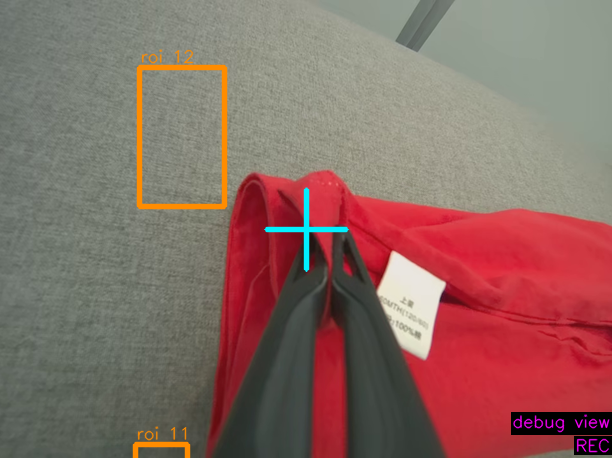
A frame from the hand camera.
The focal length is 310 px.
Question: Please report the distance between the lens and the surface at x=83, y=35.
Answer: Depth: 6.2 inches.

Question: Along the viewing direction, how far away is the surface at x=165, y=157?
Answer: About 5.5 inches.

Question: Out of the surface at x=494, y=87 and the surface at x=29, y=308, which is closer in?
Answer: Should be the surface at x=29, y=308.

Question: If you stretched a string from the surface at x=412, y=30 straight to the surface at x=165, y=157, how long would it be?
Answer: Roughly 25.9 inches in a straight line.

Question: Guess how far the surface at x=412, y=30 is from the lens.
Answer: It's about 23.8 inches away.

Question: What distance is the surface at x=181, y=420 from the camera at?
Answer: Close to 4.0 inches.

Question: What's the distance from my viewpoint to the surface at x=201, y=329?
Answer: That's 4.5 inches.

